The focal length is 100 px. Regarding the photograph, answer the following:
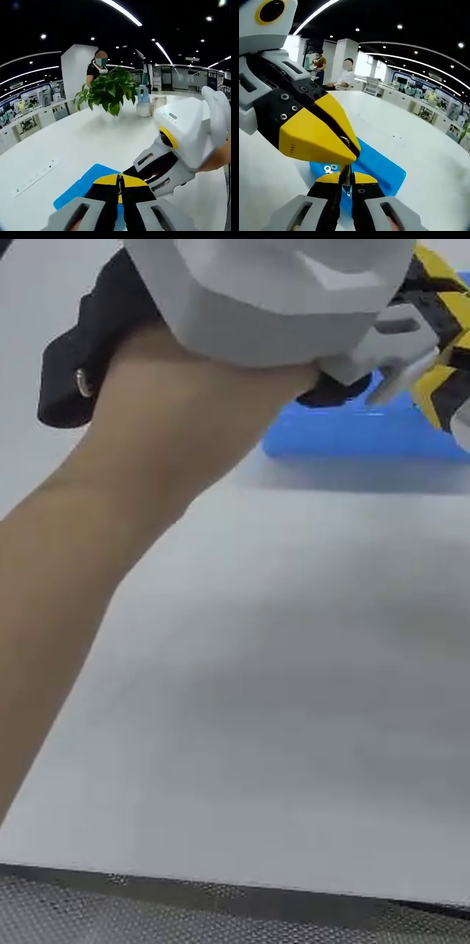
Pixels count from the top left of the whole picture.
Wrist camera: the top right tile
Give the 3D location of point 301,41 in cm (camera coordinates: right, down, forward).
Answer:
(-213.0, -324.7, 303.8)

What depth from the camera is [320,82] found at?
7.775ft

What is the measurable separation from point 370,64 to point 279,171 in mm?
5938

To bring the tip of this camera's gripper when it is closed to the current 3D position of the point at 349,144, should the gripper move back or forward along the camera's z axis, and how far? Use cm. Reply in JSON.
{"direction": "back", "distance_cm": 5.3}

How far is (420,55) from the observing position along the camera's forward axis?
2.922 m

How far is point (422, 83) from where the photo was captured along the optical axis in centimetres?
432.0

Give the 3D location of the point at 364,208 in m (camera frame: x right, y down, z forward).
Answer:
(0.008, 0.056, 0.043)

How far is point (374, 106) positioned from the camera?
70.5 cm

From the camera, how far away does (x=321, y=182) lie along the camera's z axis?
7.1 cm

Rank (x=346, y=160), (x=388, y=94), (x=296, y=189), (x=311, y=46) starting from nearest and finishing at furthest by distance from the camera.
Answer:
1. (x=346, y=160)
2. (x=296, y=189)
3. (x=311, y=46)
4. (x=388, y=94)

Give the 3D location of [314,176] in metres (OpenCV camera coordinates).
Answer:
(-0.079, 0.123, 0.168)

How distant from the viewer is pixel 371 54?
4752mm

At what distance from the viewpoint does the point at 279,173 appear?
141 mm

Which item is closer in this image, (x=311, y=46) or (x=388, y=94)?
(x=311, y=46)

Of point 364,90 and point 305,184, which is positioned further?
point 364,90

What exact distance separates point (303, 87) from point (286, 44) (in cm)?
469.2

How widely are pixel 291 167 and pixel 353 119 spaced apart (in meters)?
0.326

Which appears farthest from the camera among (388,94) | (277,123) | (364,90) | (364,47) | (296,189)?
(364,47)

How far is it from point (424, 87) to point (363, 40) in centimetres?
376.9

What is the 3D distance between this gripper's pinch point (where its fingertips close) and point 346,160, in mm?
73

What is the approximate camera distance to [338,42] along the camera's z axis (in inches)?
133.74

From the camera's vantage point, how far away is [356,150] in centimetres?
6.9

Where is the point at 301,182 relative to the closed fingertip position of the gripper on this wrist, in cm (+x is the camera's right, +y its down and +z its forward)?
(-9.5, 5.9, 2.4)

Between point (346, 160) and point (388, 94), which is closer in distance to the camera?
point (346, 160)

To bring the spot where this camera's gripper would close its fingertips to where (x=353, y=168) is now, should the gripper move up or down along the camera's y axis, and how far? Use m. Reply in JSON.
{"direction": "down", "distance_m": 0.051}

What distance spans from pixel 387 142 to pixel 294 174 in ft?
0.990

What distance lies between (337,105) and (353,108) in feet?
1.670
